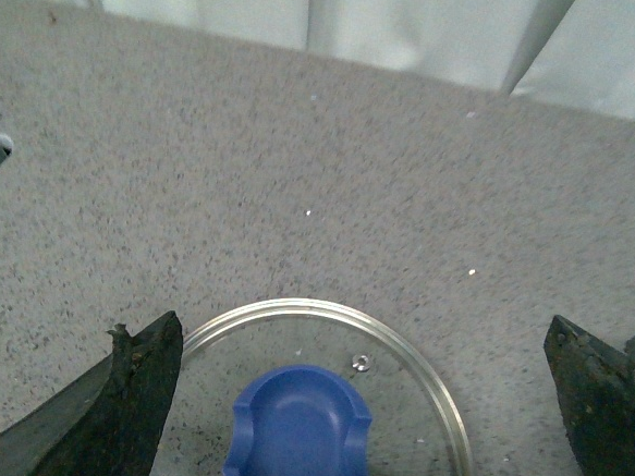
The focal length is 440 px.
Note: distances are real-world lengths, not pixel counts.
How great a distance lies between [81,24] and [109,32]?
0.098ft

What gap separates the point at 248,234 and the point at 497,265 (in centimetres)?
16.3

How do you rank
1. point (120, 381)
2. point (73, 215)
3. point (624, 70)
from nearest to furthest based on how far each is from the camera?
point (120, 381)
point (73, 215)
point (624, 70)

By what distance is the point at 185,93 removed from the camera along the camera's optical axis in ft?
1.180

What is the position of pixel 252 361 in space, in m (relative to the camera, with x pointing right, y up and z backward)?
(-0.035, -0.066, -0.231)

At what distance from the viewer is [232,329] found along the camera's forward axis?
239 mm

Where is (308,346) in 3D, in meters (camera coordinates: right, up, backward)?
(-0.005, -0.060, -0.238)

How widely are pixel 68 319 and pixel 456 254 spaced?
0.237m

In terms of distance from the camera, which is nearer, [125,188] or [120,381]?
[120,381]

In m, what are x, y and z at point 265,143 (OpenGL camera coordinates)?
(-0.040, 0.072, -0.332)

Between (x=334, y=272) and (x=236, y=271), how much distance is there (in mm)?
60

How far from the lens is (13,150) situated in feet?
1.022

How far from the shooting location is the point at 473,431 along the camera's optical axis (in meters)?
0.219

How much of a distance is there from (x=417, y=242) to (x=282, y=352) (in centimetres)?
11.7

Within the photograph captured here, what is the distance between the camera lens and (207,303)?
25.0 centimetres

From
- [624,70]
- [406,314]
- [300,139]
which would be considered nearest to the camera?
[406,314]

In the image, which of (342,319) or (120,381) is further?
(342,319)

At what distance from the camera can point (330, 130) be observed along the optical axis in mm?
347

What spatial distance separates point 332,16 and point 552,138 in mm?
216

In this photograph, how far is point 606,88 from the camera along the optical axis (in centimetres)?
38.0

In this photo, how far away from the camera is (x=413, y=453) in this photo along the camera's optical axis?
20.9 centimetres

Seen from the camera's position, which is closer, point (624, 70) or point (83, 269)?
point (83, 269)

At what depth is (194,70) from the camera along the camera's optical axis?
1.243 feet
